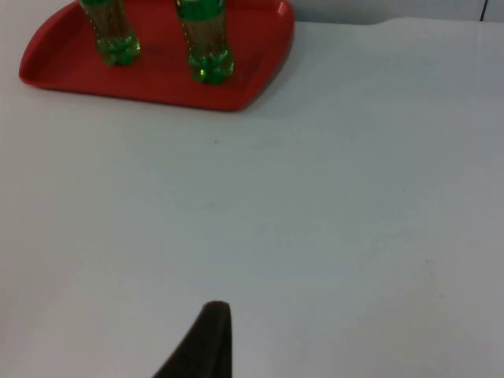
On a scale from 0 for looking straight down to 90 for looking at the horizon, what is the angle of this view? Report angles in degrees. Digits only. 42
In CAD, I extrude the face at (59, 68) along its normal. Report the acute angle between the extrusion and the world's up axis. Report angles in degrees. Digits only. 0
